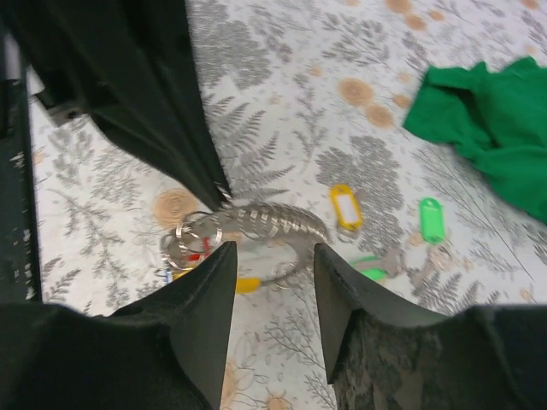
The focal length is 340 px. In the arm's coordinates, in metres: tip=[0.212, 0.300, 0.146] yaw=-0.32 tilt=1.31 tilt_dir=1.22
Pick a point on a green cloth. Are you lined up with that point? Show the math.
Green cloth: pixel (496, 111)
Where the gripper would land if lowered vertically: (259, 302)
Offset right in the picture ≈ 0.231 m
Offset up in the picture ≈ 0.182 m
Picture right, in the arm's axes = (cos(yaw), sin(yaw)) = (cos(-0.32), sin(-0.32)) = (0.949, -0.315)
Picture up, in the arm's axes = (-sin(yaw), cos(yaw)) = (0.315, 0.949)
Move = offset right * picture right + offset up * picture up = 0.231 * (0.949, -0.315) + 0.182 * (0.315, 0.949) = (0.277, 0.100) m
Goal = tip + move = (0.212, 0.300) + (0.277, 0.100) = (0.489, 0.400) m
Length of the move = sqrt(0.277^2 + 0.100^2) = 0.294 m
Lined up (within 0.02 m)? 0.294 >= 0.02, so no
